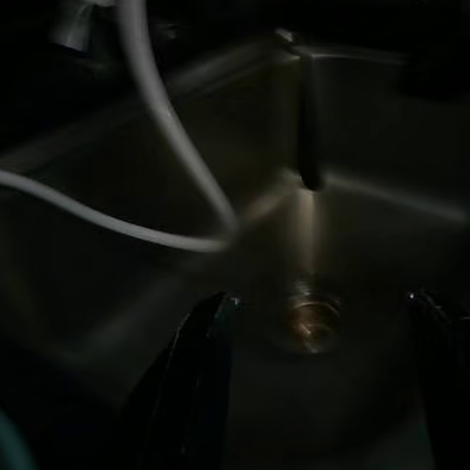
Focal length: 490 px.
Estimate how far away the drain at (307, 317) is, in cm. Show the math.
True size ≈ 5.8 cm
Endpoints: (288, 317), (340, 317)
Size in the image = 340 − 288 = 52 px
Depth = focal length × true size ÷ size in the image = 490 × 5.8 ÷ 52 = 54.7 cm
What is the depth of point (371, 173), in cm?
65.2
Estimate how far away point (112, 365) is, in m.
0.46
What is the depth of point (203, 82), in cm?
53.3
